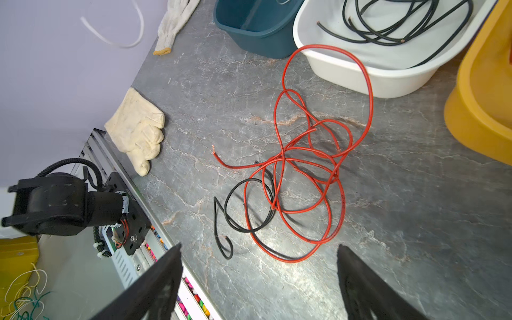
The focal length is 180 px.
Would the part of the white tray @ column 395, row 80 survive a crop that discards the right half of the image?
=> No
Starting from the centre of the picture, which direction leads toward the white tray @ column 395, row 80, right or left?
=> Right
